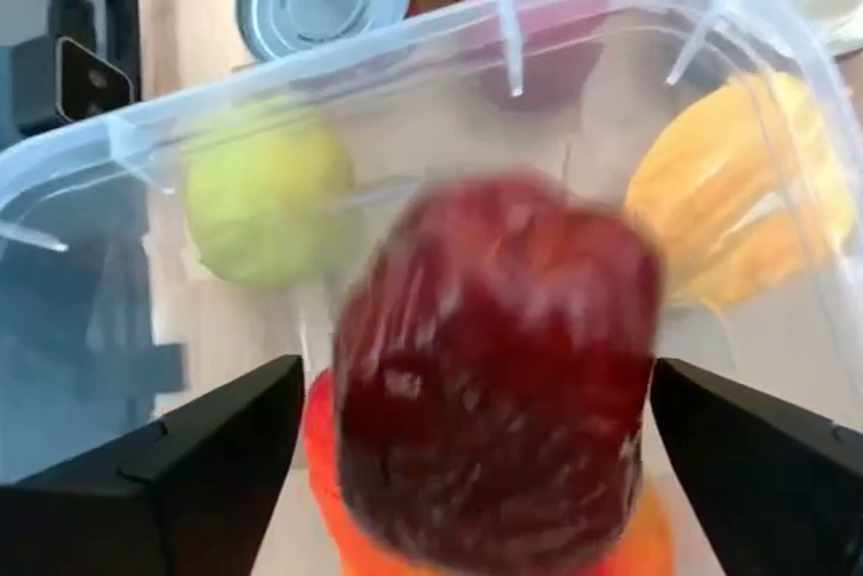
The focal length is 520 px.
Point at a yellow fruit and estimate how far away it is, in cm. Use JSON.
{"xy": [740, 200], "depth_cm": 18.6}
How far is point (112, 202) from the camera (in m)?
0.279
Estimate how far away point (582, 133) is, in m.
0.246
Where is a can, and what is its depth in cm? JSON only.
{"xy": [286, 26], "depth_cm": 24.3}
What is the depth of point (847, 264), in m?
0.220
